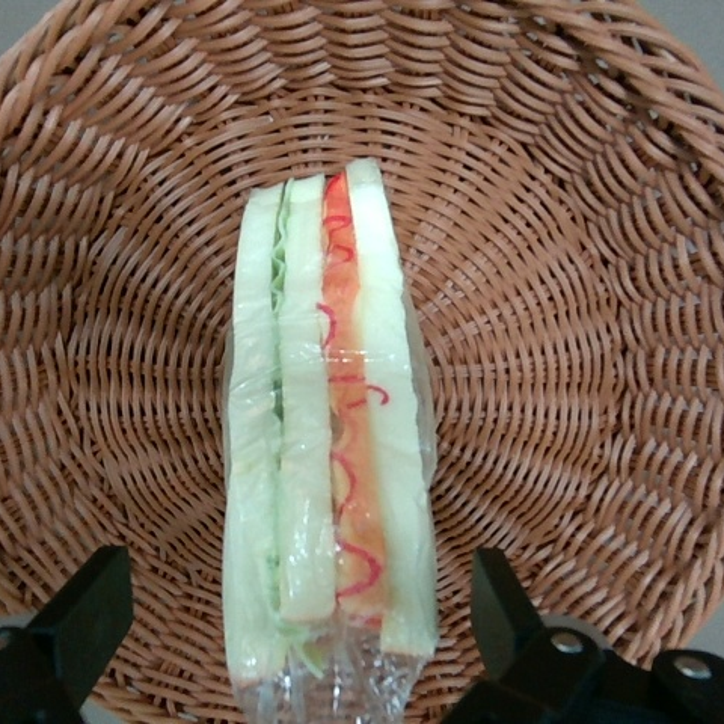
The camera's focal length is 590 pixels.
(1) Is it an upward or downward move in the gripper's image to point at the basket @ x=602, y=263?
Solution: up
(2) Report the distance the basket @ x=602, y=263 lies ahead of the fingertips along the gripper's heading. Roughly is fine.
Solution: 74mm
(3) The basket @ x=602, y=263 is on the left or the right of the end effector?
Solution: right
